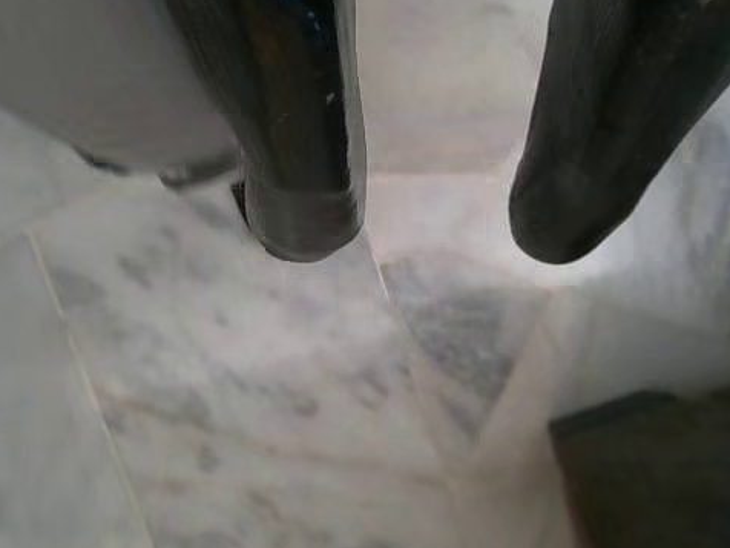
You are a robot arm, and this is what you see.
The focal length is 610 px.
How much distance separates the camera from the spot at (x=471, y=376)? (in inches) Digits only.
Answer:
25.8
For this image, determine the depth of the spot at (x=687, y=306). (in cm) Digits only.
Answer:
66.6
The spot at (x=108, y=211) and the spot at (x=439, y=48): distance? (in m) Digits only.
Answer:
0.371
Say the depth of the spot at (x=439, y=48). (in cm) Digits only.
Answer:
60.7
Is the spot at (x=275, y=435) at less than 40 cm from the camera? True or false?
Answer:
false
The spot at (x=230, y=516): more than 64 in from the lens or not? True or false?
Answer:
false
